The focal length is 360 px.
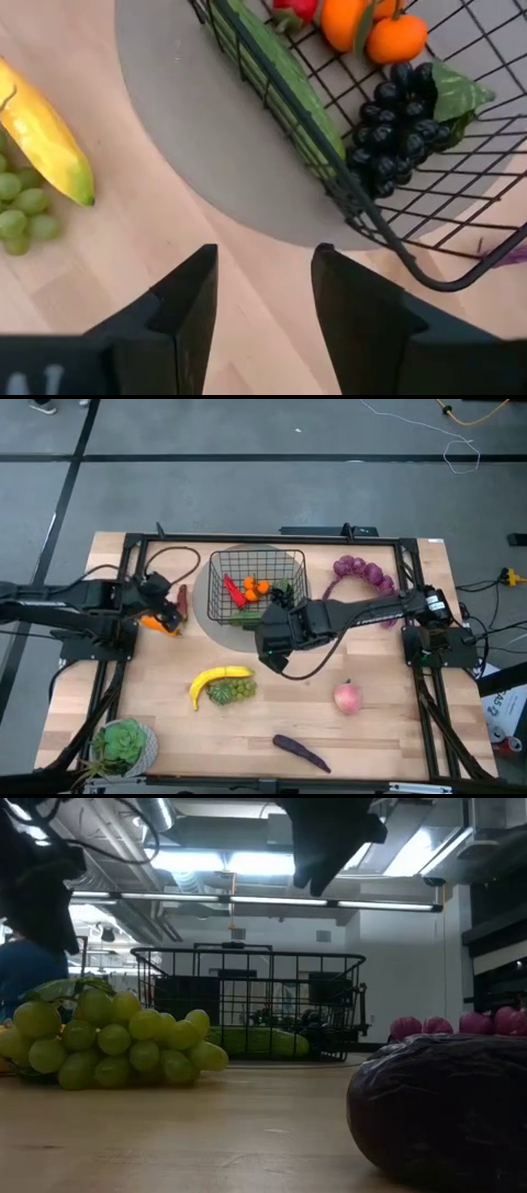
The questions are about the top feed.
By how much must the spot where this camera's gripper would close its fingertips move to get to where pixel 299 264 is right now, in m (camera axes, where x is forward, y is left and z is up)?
(0.181, -0.027, -0.036)

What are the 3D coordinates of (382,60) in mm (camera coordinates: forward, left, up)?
(295, -96, 111)

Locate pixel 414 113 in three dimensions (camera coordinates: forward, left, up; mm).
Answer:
(263, -108, 60)

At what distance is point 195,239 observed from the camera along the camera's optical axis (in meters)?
0.274

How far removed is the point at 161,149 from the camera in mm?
271

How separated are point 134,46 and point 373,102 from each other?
19.3 centimetres

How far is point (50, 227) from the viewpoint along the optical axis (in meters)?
0.234

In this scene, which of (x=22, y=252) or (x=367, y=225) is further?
(x=367, y=225)

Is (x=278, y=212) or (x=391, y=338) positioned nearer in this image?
(x=391, y=338)

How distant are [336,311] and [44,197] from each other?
224 millimetres

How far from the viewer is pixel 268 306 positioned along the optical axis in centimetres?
28.4

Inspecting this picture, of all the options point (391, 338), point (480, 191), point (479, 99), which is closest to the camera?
point (391, 338)

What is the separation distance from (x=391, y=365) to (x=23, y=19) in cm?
32.4

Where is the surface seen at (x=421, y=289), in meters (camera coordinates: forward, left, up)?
(0.312, -0.134, -0.079)

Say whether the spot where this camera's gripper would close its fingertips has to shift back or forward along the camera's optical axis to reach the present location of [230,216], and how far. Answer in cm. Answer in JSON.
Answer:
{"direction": "forward", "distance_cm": 17.0}

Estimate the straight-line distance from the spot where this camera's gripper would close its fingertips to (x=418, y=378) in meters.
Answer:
0.057

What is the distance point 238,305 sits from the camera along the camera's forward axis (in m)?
0.279

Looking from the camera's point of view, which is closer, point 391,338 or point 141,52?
point 391,338

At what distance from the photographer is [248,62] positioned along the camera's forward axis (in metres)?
0.235

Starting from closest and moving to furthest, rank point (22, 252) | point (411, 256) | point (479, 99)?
point (411, 256), point (22, 252), point (479, 99)

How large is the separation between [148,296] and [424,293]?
0.298 metres

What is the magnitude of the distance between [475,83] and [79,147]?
0.296 m

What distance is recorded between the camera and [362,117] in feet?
0.966

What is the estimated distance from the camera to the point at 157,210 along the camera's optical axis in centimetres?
27.0

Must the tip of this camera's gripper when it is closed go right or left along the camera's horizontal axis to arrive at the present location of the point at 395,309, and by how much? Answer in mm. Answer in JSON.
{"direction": "right", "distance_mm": 23}

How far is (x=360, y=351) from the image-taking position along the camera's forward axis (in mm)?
76
